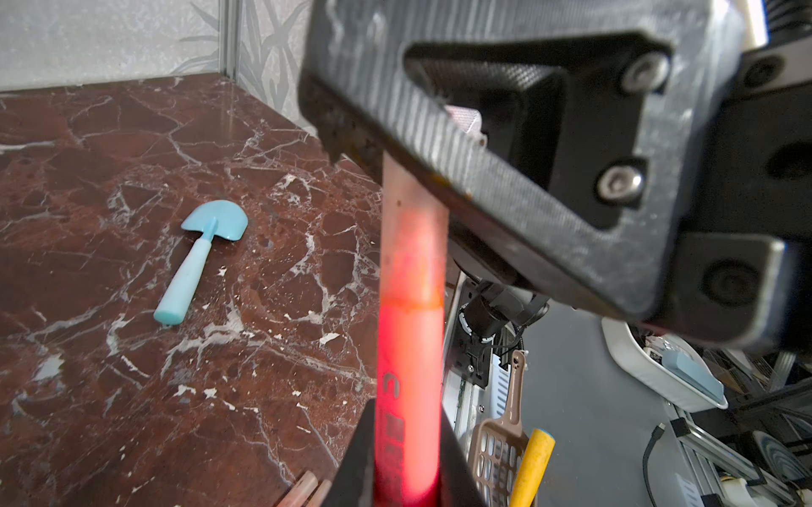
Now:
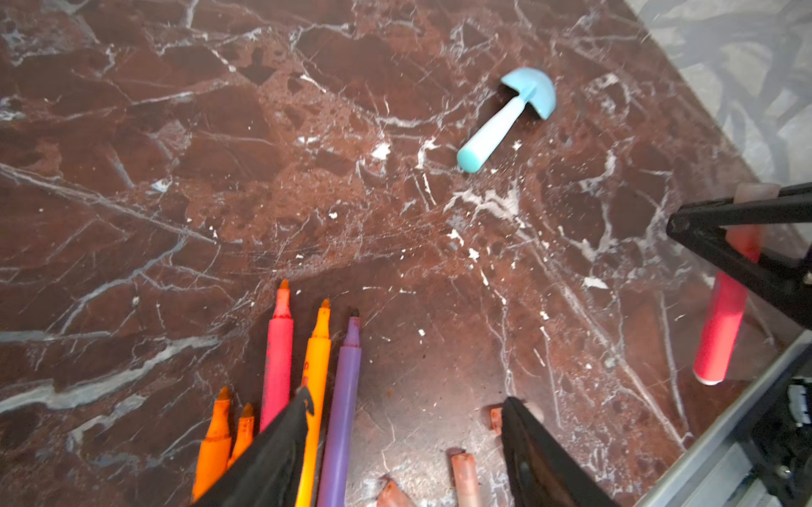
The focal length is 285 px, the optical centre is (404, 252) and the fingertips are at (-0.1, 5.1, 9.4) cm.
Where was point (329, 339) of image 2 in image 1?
out of view
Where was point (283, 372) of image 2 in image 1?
out of view
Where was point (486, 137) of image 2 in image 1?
[178, 286]
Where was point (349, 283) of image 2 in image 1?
out of view
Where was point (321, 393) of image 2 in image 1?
out of view
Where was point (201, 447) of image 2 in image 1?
out of view
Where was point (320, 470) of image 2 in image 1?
out of view
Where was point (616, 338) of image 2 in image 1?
[357, 365]
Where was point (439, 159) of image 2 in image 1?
[137, 330]
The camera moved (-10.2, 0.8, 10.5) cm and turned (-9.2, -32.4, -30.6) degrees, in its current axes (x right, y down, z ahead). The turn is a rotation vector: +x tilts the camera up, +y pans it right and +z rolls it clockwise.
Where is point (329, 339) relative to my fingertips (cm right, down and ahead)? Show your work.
Same point in image 1: out of view, so can't triangulate
Estimated depth ≈ 19.8 cm
Right of the camera ≈ -5.2 cm
Down from the camera ≈ 5.7 cm
From the fingertips = (right, down, depth) - fingertips = (-5.2, 5.7, 19.8) - (-0.1, 5.1, 9.4) = (-5.1, 0.6, 10.4) cm
Between the fingers? no
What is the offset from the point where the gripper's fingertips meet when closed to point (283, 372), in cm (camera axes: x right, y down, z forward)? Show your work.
Same point in image 1: out of view, so can't triangulate
Estimated depth ≈ 18.1 cm
Right of the camera ≈ -7.7 cm
Down from the camera ≈ 7.1 cm
From the fingertips = (right, down, depth) - fingertips = (-7.7, 7.1, 18.1) - (-0.1, 5.1, 9.4) = (-7.6, 2.0, 8.7) cm
Between the fingers? no
